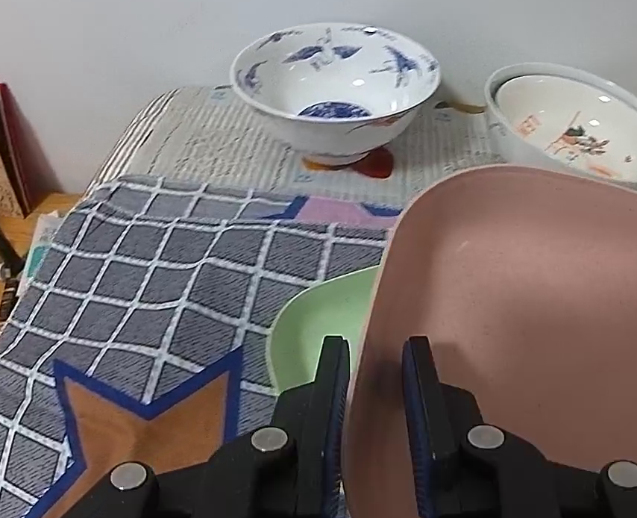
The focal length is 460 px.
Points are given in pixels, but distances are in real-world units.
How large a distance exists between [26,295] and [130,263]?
3.79 inches

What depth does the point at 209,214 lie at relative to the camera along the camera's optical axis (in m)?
0.364

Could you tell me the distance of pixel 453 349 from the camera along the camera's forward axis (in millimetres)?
133

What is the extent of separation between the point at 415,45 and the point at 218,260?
10.57 inches

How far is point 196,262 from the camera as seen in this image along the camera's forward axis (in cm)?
32.6

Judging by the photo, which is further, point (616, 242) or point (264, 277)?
point (264, 277)

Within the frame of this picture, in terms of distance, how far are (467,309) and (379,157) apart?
298mm

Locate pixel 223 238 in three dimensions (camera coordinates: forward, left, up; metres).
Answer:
(0.337, 0.071, 0.015)

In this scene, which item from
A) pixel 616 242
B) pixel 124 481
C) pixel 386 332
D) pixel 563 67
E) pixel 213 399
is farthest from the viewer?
pixel 563 67

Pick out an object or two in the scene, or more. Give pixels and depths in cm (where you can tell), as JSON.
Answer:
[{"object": "blue-patterned bowl", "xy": [337, 97], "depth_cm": 44.7}, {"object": "green plate", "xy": [318, 336]}, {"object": "pink plate", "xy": [561, 313], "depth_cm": 13.9}]

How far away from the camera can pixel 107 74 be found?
20.16 inches

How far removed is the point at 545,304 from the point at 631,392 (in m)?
0.044

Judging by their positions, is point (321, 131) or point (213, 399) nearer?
point (213, 399)

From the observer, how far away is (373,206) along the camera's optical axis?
0.361 metres

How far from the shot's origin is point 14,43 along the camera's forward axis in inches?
19.11

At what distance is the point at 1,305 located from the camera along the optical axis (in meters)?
0.518

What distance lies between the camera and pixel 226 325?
0.958ft

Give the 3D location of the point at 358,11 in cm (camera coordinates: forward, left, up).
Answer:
(42.3, -3.6, 25.3)
